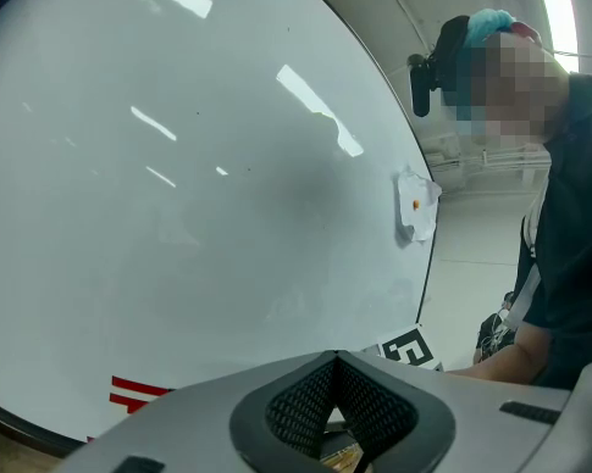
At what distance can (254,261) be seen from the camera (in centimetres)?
21.6

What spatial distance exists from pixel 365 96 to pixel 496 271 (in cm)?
214.6

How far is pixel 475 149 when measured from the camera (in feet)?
4.169

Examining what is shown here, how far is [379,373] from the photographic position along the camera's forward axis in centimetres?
6.5

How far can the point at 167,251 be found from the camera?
16.7 cm

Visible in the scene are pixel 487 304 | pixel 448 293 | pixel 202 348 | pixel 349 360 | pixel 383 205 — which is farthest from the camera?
pixel 448 293

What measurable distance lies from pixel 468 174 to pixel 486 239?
807mm

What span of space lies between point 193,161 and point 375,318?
0.419m

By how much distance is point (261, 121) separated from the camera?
0.224 meters

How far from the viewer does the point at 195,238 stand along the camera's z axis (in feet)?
0.599

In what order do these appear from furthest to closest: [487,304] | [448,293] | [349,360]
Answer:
1. [448,293]
2. [487,304]
3. [349,360]

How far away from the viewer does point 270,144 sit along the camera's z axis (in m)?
0.231

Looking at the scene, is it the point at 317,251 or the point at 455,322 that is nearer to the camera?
the point at 317,251

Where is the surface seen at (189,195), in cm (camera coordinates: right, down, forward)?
(-10.7, -4.2, 18.1)

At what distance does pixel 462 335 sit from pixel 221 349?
6.958 ft

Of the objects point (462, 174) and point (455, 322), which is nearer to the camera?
point (455, 322)

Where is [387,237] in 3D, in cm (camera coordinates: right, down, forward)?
(20.7, -0.2, 38.7)

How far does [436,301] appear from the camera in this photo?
1.572 metres

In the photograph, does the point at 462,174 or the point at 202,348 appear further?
the point at 462,174

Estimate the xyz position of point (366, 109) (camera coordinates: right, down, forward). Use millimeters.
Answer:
(145, -293, 359)

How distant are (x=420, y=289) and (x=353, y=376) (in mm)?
611

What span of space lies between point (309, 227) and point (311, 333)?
0.525 feet

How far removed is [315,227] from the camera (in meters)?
0.268
